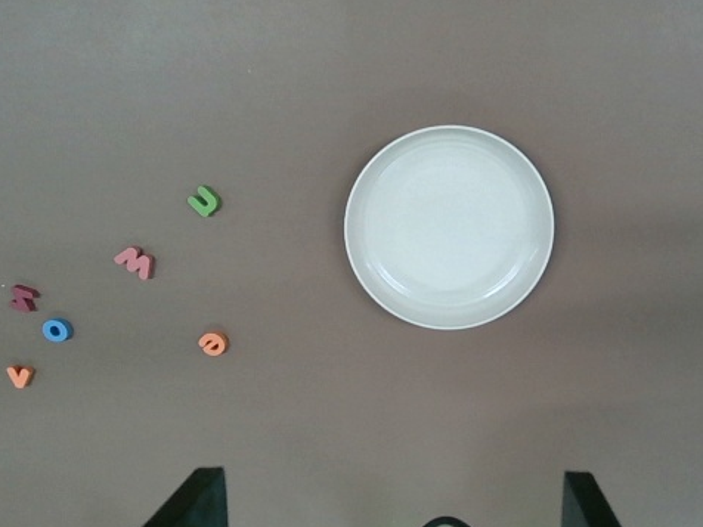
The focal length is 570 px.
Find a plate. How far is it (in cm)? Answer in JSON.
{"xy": [449, 211], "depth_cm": 55.5}
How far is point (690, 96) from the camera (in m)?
0.53
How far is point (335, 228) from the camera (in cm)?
56.5
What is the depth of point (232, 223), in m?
0.56
